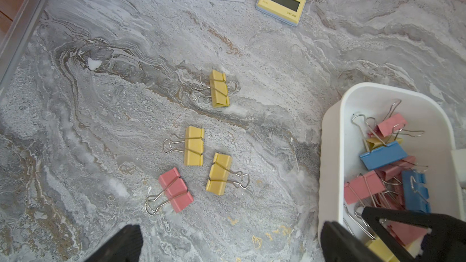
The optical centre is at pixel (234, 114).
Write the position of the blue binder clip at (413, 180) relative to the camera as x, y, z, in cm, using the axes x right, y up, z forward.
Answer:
(25.2, -7.6, 26.4)
